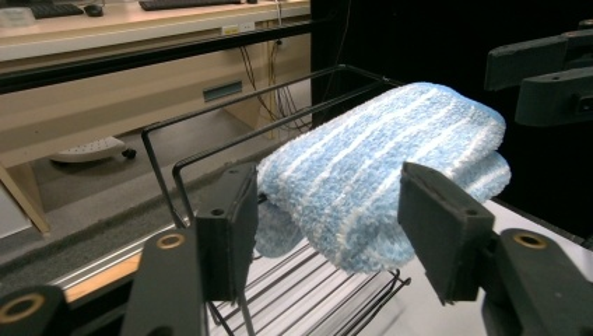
1. Find the rack. Give the pixel, then the depth in meters. Not visible? Then just say n/a.
[308, 279], 0.405m
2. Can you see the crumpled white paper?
No.
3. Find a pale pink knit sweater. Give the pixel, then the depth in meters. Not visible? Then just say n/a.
n/a
4. Does this frame include the towel?
Yes.
